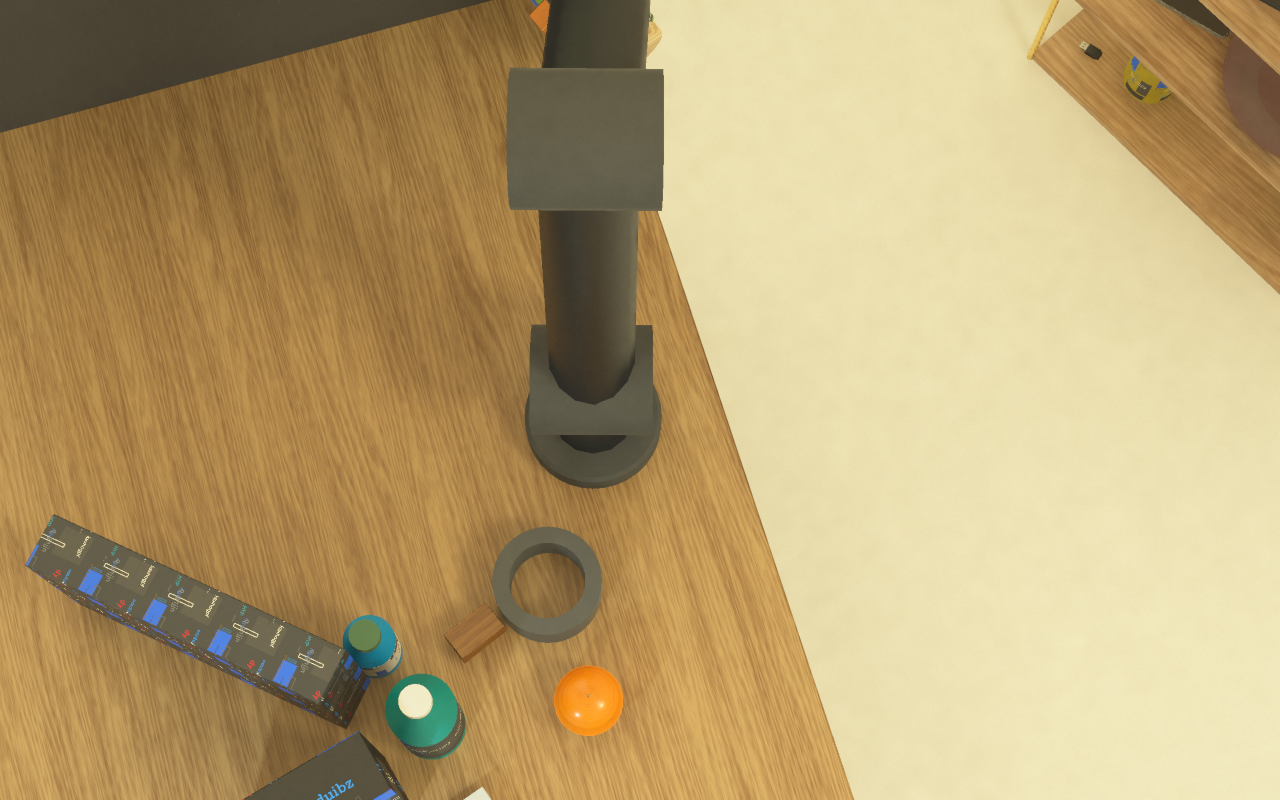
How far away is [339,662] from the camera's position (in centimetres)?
177.5

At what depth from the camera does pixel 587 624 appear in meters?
1.973

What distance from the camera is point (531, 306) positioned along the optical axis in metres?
2.077

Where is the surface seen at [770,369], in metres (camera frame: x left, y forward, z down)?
(-0.195, 2.933, -0.046)

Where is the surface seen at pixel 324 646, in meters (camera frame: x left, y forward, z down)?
(0.286, 1.778, 0.223)

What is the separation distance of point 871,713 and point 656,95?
1.529 meters

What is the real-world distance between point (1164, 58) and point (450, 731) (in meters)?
1.578

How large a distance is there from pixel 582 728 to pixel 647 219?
1.822 feet

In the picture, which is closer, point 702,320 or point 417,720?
point 417,720

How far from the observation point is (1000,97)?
120.68 inches

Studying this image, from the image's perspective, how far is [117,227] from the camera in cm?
209.7

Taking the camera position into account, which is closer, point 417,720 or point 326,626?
point 417,720

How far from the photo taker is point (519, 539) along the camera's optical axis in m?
1.956

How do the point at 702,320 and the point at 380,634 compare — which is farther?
the point at 702,320

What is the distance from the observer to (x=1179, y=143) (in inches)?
119.34

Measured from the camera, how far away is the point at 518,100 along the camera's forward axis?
1.448 meters

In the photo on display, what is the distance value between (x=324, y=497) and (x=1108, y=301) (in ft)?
4.691
